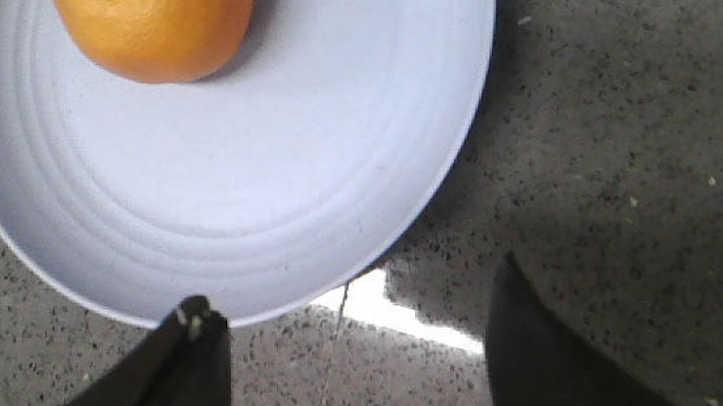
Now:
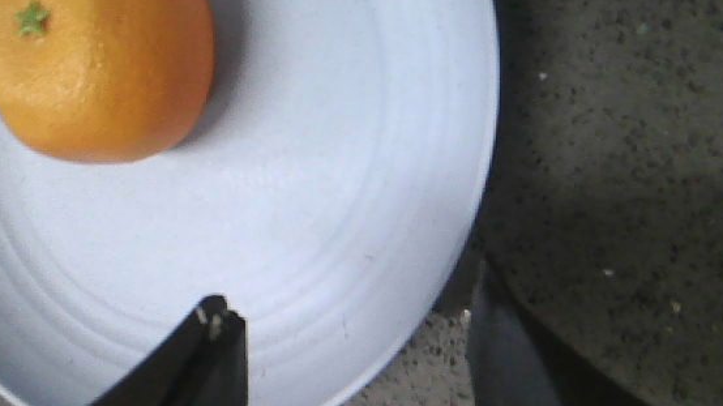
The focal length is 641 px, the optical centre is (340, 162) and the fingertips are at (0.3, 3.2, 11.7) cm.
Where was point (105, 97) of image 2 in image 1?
[173, 11]
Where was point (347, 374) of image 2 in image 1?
[358, 256]
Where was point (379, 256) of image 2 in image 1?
[389, 165]
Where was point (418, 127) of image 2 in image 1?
[425, 59]
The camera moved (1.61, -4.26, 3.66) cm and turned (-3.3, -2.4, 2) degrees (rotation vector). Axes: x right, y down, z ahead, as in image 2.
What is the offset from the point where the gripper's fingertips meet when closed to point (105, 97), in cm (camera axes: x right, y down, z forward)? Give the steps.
In image 1: (173, 11)
Lens distortion: small
Corrected for the turn = (173, 11) rotated by (3.3, 2.4, -2) degrees = (193, -21)
Parallax in y = -21 - 97 = -118 px
Pixels from centre = -21 - 162 = -183 px
Depth = (focal length × move down - pixels from centre × move ahead) / parallax = (641 × (-4.26) - (-183) × 3.66) / (-118) = (-2730.66 - (-669.78)) / (-118) = -2060.88 / (-118) = 17.5 cm
Right of the camera = (x - centre x) × depth / focal length = (105 - 340) × 17.5 / 641 = -6.4 cm
Down from the camera = (y - centre y) × depth / focal length = (97 - 162) × 17.5 / 641 = -1.8 cm
From the fingertips = (right, down, depth) - fingertips = (-6.4, -1.8, 17.5) - (0.3, 3.2, 11.7) = (-6.7, -5.0, 5.8) cm
Between the fingers? no
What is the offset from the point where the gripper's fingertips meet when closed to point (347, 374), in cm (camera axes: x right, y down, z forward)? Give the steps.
In image 1: (358, 256)
Lens distortion: small
Corrected for the turn = (358, 256) rotated by (3.3, 2.4, -2) degrees = (387, 218)
Parallax in y = 218 - 374 = -156 px
Pixels from centre = 218 - 162 = 56 px
Depth = (focal length × move down - pixels from centre × move ahead) / parallax = (641 × (-4.26) - 56 × 3.66) / (-156) = (-2730.66 - 204.96) / (-156) = -2935.62 / (-156) = 18.8 cm
Right of the camera = (x - centre x) × depth / focal length = (347 - 340) × 18.8 / 641 = 0.2 cm
Down from the camera = (y - centre y) × depth / focal length = (374 - 162) × 18.8 / 641 = 6.2 cm
From the fingertips = (right, down, depth) - fingertips = (0.2, 6.2, 18.8) - (0.3, 3.2, 11.7) = (-0.1, 3.0, 7.1) cm
Between the fingers? no
